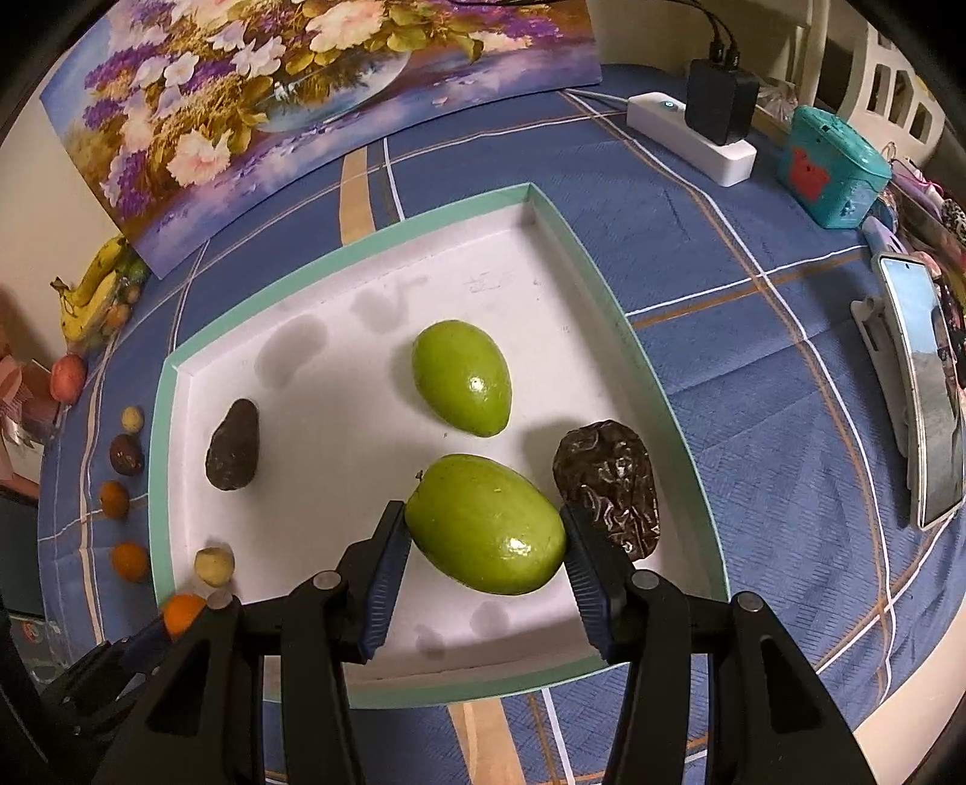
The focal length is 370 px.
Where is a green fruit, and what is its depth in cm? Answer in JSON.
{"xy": [477, 519], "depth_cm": 9.5}
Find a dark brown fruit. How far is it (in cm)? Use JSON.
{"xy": [233, 453], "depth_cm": 16.0}
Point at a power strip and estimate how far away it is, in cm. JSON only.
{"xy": [722, 167], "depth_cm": 18.4}
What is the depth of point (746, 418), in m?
0.143
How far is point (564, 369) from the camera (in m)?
0.168
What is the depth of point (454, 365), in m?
0.142
